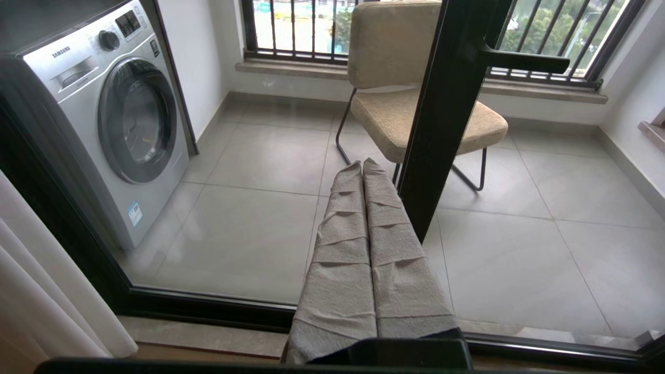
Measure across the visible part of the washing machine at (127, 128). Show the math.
True size ≈ 77.0 cm
Opposite edges: (77, 26), (164, 205)
Size in the image = sqrt((164 - 77)^2 + (205 - 26)^2) = 199 px
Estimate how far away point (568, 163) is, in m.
1.90
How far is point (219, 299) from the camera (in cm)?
109.1
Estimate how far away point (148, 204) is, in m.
1.39
